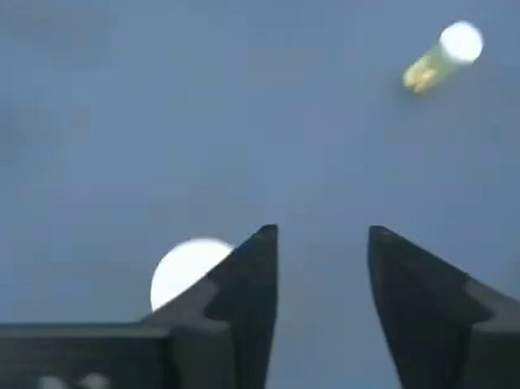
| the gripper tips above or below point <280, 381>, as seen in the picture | above |
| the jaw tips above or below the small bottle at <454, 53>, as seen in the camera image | below |
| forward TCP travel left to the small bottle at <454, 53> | 6.6 inches |
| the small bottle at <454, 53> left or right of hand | right |
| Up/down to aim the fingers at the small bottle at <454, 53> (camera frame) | up |
